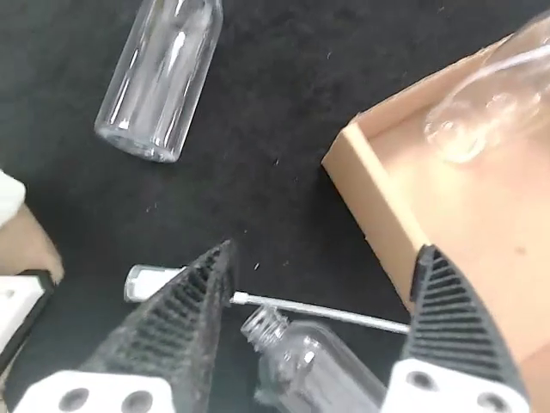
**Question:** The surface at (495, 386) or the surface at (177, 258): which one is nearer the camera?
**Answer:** The surface at (495, 386) is in front.

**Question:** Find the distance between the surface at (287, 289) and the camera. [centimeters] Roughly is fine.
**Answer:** The surface at (287, 289) sits about 21 centimetres away.

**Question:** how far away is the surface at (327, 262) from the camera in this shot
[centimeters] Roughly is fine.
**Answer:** Maybe 21 centimetres.

